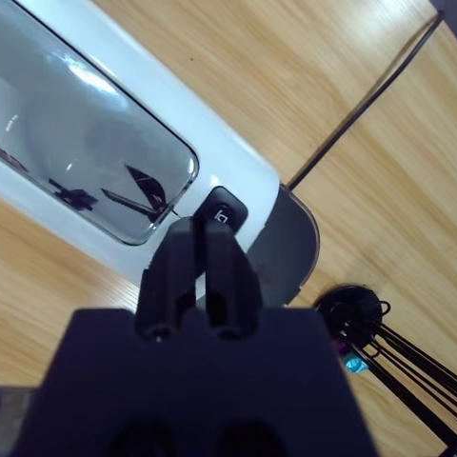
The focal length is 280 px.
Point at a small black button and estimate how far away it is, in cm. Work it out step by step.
Position in the image: (221, 207)
Opposite edges: (205, 200), (240, 226)
Apparent span = sqrt((240 - 205)^2 + (226 - 200)^2) = 44 px
True span: about 2.0 cm
Distance from the camera = focal length * true span / apparent span = 280 * 2.0 / 44 = 12.7 cm
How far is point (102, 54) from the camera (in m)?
0.109
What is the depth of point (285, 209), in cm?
18.1
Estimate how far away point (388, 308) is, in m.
0.387
